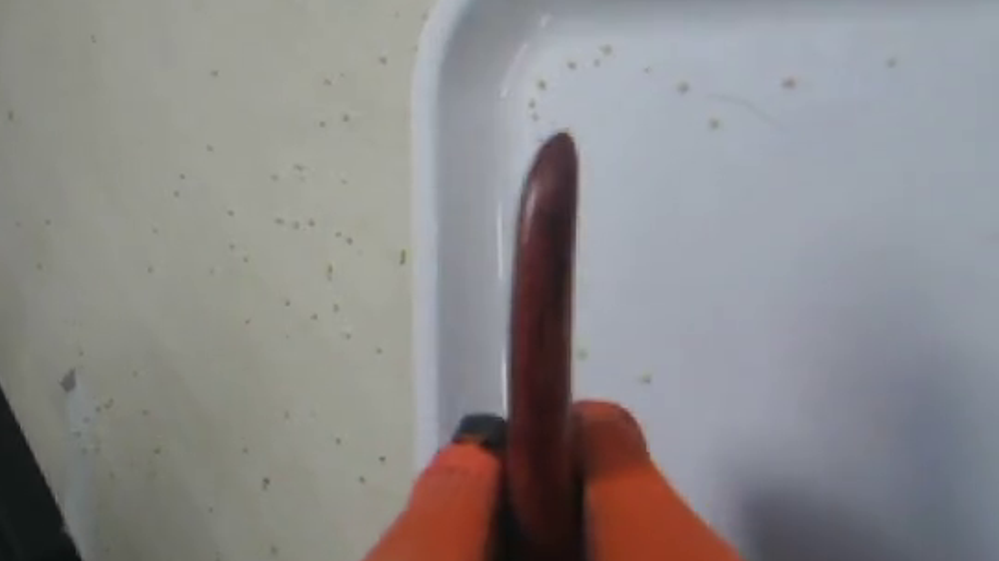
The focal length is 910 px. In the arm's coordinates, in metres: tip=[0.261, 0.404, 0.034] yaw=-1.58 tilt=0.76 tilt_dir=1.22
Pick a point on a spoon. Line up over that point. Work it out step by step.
Spoon: at (541, 296)
Where the gripper would land: (741, 404)
Error right in the picture ≈ 0.020 m (measured in the arm's xy plane; from this camera angle, the point appears left of the landing spot)
Error up in the picture ≈ 0.031 m
Picture right, in the arm's axes = (cos(yaw), sin(yaw)) = (cos(-1.58), sin(-1.58)) = (-0.009, -1.000)
Picture up, in the arm's axes = (-sin(yaw), cos(yaw)) = (1.000, -0.009)
Move = error right · picture right + error up · picture up = 0.020 · (-0.009, -1.000) + 0.031 · (1.000, -0.009) = (0.031, -0.020) m
Goal = tip + move = (0.261, 0.404) + (0.031, -0.020) = (0.292, 0.384) m
Distance to move = √(0.031² + (-0.020)²) = 0.037 m
Lined up before the move (within 0.02 m)? 0.037 ≥ 0.02, so no
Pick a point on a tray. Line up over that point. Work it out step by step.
Tray: at (828, 202)
Where the gripper would land: (741, 404)
Error right in the picture ≈ 0.014 m
Error up in the picture ≈ 0.036 m
Picture right, in the arm's axes = (cos(yaw), sin(yaw)) = (cos(-1.58), sin(-1.58)) = (-0.009, -1.000)
Picture up, in the arm's axes = (-sin(yaw), cos(yaw)) = (1.000, -0.009)
Move = error right · picture right + error up · picture up = 0.014 · (-0.009, -1.000) + 0.036 · (1.000, -0.009) = (0.036, -0.014) m
Goal = tip + move = (0.261, 0.404) + (0.036, -0.014) = (0.297, 0.390) m
Distance to move = √(0.036² + (-0.014)²) = 0.039 m
Lined up before the move (within 0.02 m)? 0.039 ≥ 0.02, so no
